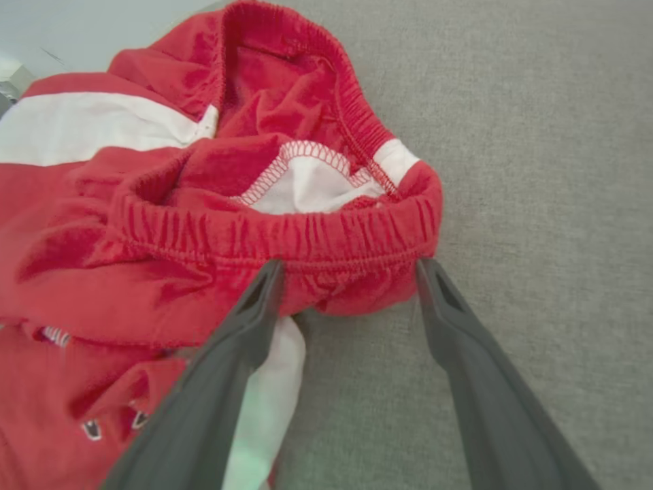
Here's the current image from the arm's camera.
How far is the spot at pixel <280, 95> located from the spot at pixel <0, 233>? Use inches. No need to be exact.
Around 6 inches, point to point.
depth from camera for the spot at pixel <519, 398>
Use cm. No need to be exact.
Looks like 6 centimeters.
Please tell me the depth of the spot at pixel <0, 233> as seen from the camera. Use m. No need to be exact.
Looks like 0.15 meters.
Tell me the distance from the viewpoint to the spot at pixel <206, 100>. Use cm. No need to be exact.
The camera is 18 centimeters from the spot at pixel <206, 100>.
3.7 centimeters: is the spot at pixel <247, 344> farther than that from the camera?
Yes.
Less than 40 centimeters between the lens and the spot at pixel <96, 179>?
Yes.
